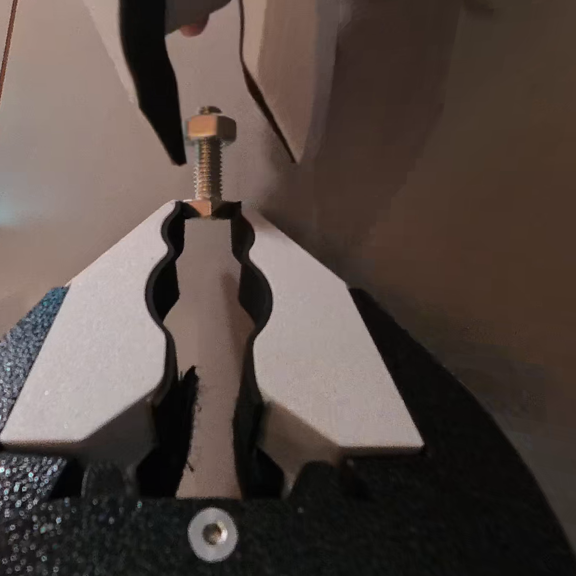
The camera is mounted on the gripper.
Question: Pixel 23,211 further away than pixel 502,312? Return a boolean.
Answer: true

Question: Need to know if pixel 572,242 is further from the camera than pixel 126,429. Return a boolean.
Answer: true

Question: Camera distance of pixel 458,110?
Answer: 114 mm

